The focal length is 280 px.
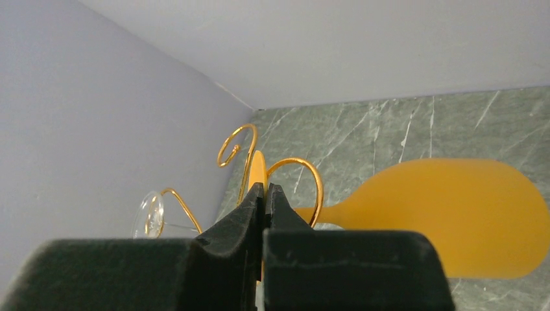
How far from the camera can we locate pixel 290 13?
425mm

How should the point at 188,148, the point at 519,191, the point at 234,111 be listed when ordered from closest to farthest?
the point at 519,191, the point at 188,148, the point at 234,111

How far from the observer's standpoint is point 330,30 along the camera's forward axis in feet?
1.419

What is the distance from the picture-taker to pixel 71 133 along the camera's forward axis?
0.609 m

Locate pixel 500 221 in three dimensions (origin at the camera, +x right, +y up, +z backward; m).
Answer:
(0.121, -0.037, -0.153)

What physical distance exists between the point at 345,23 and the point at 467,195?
1.068 ft

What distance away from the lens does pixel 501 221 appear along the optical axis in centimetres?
15.3

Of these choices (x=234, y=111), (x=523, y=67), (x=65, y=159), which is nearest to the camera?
(x=523, y=67)

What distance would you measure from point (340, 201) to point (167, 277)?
0.534 meters

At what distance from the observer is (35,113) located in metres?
0.570

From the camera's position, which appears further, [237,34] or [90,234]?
[90,234]

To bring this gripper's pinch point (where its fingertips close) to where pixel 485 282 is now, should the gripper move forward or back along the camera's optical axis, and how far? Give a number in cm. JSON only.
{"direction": "forward", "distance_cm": 19.9}

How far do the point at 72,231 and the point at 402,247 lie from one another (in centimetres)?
77.6

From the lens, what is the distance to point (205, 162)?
0.820 metres

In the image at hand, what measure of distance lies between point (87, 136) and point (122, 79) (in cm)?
15.5

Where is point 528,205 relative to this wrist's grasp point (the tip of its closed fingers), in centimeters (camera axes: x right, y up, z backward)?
(14.6, -1.0, -0.8)

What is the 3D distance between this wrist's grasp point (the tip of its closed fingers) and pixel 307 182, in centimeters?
47.8

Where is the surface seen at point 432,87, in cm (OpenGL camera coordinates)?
(25.9, 11.3, -47.5)

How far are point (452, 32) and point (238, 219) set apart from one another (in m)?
0.393

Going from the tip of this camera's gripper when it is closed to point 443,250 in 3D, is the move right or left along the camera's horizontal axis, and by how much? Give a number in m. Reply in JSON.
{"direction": "right", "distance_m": 0.095}

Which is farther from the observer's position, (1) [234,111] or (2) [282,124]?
(1) [234,111]

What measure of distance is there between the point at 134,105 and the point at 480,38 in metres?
0.697

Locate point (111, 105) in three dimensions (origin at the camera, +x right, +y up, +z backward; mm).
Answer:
(-397, 114, -656)

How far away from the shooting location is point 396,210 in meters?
0.162

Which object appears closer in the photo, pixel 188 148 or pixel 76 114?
pixel 76 114

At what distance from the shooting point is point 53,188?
0.595 metres

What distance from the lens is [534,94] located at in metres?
0.382
